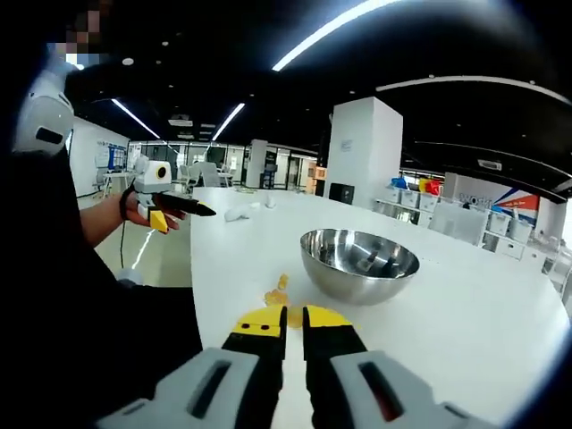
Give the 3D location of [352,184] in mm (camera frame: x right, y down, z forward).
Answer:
(994, -536, 3155)

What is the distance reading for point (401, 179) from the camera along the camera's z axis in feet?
8.374

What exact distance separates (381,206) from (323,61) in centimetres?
257.9

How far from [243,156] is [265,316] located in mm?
7000

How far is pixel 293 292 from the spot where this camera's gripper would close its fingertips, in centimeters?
19.0

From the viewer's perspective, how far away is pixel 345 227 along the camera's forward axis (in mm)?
779

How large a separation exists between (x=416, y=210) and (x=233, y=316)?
8.746 feet

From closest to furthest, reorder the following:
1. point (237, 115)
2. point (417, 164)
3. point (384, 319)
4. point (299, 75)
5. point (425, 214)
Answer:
point (384, 319)
point (425, 214)
point (299, 75)
point (237, 115)
point (417, 164)

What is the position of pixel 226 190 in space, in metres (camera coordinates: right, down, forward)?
(-0.592, -0.210, 1.534)

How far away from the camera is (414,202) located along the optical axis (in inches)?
88.96

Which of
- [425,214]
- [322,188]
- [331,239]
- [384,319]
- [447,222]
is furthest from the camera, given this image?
[322,188]

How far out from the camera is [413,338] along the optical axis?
0.187 metres

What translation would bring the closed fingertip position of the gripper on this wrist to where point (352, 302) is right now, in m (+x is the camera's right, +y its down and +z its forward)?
(0.068, 0.066, 0.106)

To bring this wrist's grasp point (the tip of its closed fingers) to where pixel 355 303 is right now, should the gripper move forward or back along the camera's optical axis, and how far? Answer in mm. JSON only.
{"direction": "forward", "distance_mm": 107}

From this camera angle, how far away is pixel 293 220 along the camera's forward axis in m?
0.796

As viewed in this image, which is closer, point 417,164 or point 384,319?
point 384,319

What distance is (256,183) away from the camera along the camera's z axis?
248.93 inches

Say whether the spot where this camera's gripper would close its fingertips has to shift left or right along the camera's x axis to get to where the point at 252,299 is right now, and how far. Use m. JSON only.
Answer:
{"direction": "left", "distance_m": 0.078}

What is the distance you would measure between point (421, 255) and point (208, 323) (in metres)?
0.622

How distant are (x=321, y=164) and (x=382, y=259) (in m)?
3.958

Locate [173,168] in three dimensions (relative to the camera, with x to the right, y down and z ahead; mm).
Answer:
(-4644, -1789, 5949)

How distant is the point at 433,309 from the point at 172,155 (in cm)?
780.1

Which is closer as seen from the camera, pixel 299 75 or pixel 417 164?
pixel 299 75

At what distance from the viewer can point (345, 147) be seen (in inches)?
128.67

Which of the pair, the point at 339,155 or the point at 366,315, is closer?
the point at 366,315

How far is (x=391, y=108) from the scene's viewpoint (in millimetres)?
2886

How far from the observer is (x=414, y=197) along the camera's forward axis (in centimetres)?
225.9
